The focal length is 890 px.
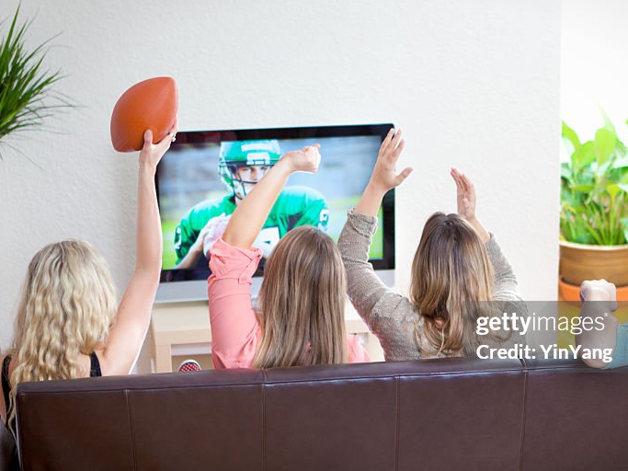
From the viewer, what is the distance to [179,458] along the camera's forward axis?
181cm

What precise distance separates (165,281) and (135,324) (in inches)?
58.9

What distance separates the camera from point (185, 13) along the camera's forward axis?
11.3 ft

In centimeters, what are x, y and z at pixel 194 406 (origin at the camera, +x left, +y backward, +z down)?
(24, -179, 34)

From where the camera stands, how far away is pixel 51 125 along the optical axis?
3.46 metres

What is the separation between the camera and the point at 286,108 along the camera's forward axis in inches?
141

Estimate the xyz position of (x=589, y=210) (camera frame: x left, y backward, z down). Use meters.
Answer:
(-1.55, -4.93, -0.14)

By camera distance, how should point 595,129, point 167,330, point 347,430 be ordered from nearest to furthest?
point 347,430 < point 167,330 < point 595,129

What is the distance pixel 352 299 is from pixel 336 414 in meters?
0.40

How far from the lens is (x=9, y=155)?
137 inches

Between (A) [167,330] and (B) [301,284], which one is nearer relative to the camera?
(B) [301,284]

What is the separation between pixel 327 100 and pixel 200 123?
0.51m

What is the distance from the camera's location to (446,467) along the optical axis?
1.87 metres

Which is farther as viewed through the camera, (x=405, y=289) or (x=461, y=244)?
(x=405, y=289)

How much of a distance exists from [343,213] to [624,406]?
192 centimetres

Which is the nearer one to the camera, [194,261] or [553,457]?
[553,457]

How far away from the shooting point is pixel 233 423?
1801 millimetres

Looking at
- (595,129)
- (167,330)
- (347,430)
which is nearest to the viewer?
(347,430)

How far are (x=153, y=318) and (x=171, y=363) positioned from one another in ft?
0.66

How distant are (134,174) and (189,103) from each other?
1.16 ft

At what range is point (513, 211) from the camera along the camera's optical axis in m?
3.79

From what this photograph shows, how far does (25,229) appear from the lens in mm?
3542

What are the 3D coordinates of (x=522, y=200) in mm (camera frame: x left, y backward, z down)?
(-899, -3782, -153)
